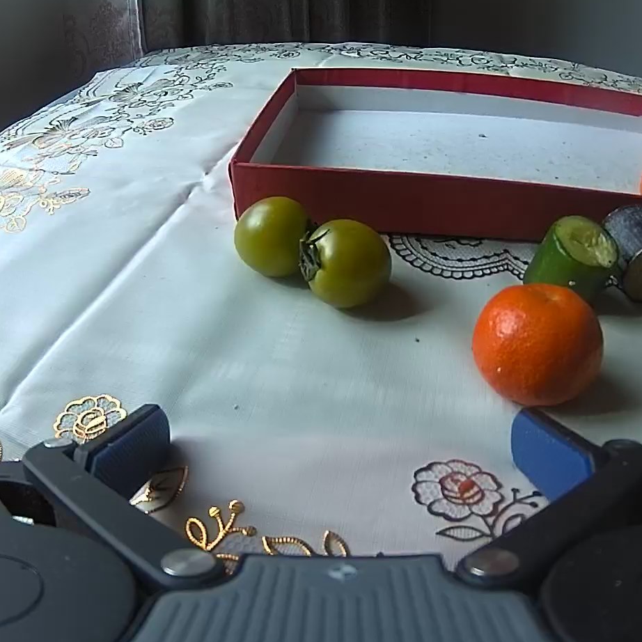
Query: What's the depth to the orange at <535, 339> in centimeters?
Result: About 14.7 centimetres.
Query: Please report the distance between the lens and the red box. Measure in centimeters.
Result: About 32.9 centimetres.
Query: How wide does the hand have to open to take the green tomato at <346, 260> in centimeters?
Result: About 3.3 centimetres.
